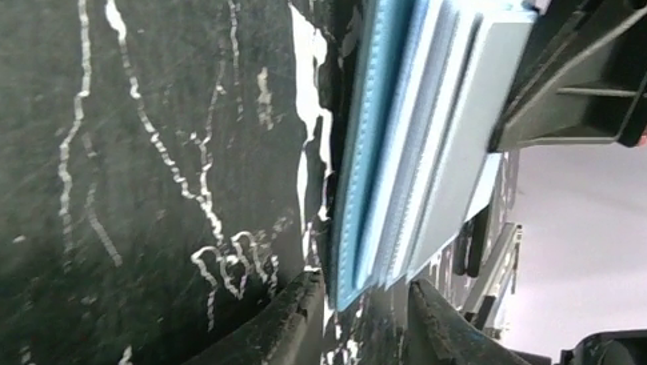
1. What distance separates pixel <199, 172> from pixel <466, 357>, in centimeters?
5.7 cm
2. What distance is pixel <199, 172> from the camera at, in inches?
4.3 in
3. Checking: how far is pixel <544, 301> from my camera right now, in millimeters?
703 mm
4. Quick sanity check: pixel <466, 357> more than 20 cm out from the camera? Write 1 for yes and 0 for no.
0
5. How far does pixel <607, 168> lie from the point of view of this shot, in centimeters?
62.8 cm
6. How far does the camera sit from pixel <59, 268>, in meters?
0.082 m
